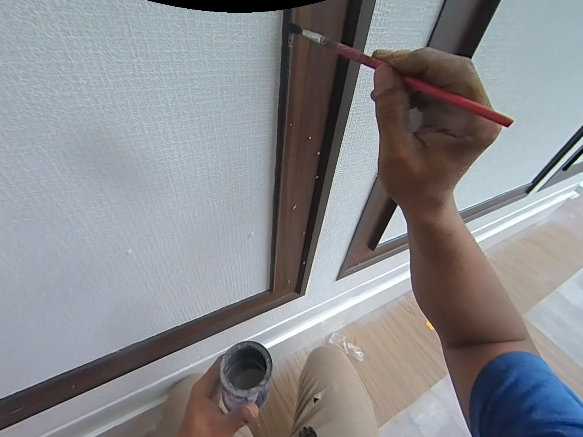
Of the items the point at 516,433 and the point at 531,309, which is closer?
the point at 516,433

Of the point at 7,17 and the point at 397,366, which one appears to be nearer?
the point at 7,17

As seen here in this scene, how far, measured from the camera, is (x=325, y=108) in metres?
0.319

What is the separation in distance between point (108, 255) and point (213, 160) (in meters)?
0.172

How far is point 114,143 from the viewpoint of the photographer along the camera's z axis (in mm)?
230

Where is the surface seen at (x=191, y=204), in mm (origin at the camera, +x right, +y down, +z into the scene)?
(-125, -18, 311)

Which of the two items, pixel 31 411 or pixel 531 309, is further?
pixel 531 309

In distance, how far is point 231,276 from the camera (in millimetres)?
449

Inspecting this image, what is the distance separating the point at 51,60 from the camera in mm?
178

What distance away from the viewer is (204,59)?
220 mm

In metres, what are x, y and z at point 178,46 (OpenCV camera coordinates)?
(-0.093, -0.142, 0.206)

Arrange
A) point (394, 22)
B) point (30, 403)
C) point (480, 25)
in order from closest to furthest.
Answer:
point (394, 22) < point (480, 25) < point (30, 403)

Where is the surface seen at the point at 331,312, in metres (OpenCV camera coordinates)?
(0.137, 0.319, 0.847)

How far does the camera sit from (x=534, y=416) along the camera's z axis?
214 millimetres

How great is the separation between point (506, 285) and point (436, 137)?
1.419 meters

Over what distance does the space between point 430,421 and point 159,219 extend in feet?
3.212

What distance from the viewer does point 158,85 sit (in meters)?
0.217

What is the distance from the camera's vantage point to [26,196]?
8.82 inches

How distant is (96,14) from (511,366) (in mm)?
467

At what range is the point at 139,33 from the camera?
0.190 meters

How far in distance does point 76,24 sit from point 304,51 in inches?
7.42

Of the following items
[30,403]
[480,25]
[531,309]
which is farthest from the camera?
[531,309]

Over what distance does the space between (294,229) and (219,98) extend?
26.0 cm
